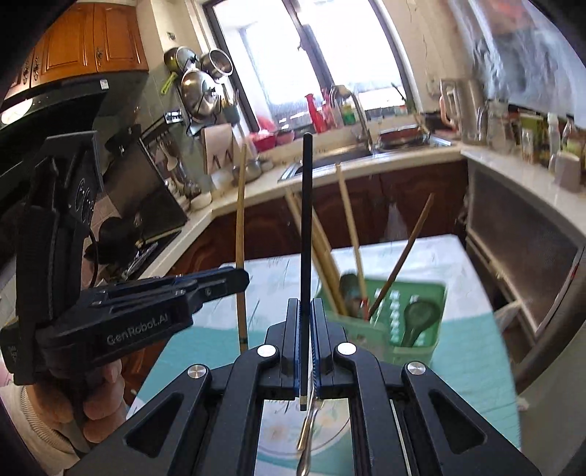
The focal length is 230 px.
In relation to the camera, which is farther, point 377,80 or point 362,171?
point 377,80

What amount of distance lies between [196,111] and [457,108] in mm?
1188

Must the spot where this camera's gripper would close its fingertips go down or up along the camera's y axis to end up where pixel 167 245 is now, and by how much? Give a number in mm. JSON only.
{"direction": "up", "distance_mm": 57}

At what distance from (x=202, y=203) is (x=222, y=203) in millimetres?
155

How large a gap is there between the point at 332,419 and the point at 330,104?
55.59 inches

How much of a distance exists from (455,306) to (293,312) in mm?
346

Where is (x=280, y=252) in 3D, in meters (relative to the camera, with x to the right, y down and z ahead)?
(-0.090, 0.006, 1.022)

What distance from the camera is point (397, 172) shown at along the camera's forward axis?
2.482 ft

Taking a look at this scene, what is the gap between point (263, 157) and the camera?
130.1 cm

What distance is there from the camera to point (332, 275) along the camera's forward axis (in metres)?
0.23

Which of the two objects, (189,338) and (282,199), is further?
(282,199)

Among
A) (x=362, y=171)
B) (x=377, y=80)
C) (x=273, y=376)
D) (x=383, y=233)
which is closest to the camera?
(x=273, y=376)

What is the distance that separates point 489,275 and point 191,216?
131.8 cm

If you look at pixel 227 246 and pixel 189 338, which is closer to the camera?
pixel 189 338

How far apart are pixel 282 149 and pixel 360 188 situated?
70.2 cm

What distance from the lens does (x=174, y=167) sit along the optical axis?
0.98 meters

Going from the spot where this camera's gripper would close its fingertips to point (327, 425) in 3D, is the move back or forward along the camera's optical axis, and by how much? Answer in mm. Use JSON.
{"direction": "forward", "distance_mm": 105}

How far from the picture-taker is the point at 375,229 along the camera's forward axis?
89.9 centimetres

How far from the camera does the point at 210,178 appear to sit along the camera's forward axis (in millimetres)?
1065

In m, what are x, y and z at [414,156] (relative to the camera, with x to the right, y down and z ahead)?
(0.425, -0.356, 0.720)

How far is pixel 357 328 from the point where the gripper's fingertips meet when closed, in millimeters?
104

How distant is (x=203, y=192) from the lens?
1.12 meters

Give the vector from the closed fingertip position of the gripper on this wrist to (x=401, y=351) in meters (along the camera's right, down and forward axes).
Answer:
(0.104, 0.068, 0.075)

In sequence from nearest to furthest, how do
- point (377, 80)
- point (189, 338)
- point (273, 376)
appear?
point (273, 376) < point (189, 338) < point (377, 80)

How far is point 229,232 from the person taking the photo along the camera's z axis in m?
1.00

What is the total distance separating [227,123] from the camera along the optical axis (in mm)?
1126

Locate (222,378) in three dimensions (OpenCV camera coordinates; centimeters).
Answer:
(-2.7, 4.4, 6.6)
